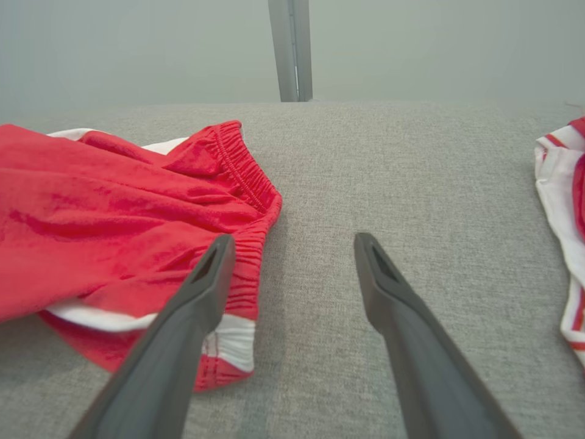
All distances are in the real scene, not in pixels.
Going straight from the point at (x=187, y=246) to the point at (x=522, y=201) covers 20.1 cm.
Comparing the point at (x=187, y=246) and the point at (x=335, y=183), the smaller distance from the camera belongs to the point at (x=187, y=246).
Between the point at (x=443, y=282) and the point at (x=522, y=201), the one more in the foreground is the point at (x=443, y=282).
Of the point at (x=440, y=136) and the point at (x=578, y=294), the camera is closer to the point at (x=578, y=294).
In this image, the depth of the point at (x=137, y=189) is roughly 16.8 cm.
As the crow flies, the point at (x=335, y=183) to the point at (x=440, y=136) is 11.3 cm.
